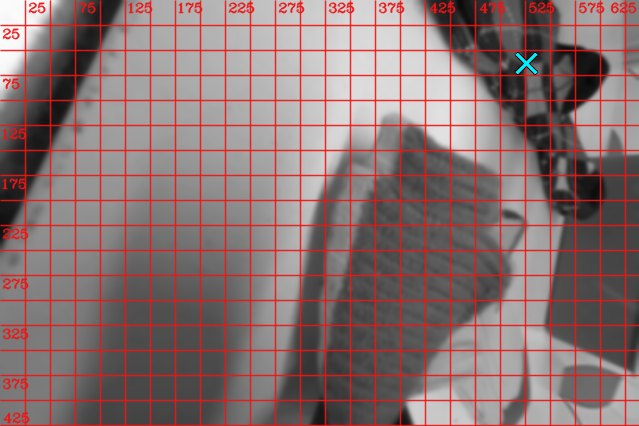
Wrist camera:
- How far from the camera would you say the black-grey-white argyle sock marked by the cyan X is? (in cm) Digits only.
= 17.7
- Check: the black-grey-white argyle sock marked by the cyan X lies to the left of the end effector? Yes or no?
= no
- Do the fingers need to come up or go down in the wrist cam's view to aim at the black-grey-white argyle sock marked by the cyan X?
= up
